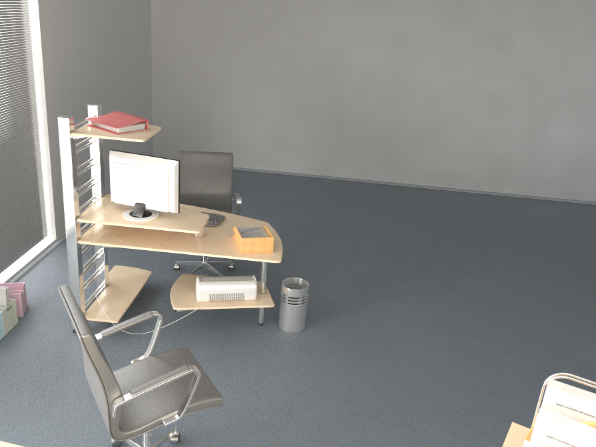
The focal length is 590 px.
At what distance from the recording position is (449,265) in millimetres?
5953

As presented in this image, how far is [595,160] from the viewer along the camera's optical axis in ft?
26.7

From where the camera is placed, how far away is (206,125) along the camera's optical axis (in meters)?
8.35

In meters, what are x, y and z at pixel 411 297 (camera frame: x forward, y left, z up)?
(5.23, -1.00, -0.65)

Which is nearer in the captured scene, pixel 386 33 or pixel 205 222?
pixel 205 222

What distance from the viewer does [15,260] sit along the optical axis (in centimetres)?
509

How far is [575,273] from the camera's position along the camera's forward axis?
601 cm

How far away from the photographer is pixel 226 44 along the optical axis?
7.94m

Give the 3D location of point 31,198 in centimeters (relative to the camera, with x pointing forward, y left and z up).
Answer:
(527, 235, 22)

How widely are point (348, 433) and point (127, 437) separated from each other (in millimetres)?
1381

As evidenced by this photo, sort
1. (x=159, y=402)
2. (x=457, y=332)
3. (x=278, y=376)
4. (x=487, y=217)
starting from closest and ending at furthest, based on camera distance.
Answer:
(x=159, y=402)
(x=278, y=376)
(x=457, y=332)
(x=487, y=217)

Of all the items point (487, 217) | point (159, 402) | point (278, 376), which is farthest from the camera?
point (487, 217)

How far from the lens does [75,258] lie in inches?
161

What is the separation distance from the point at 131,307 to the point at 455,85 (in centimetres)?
535

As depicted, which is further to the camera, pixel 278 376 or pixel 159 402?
pixel 278 376

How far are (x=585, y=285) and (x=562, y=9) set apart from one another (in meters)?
3.82

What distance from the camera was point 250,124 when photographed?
8304mm

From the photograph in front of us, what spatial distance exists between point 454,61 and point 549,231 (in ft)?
8.38

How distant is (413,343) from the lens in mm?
4519

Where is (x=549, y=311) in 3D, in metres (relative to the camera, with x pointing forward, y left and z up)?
(5.18, -2.23, -0.78)

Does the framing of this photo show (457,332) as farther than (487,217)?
No

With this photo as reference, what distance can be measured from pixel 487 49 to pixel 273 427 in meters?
6.07

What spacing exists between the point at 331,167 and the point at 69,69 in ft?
12.8
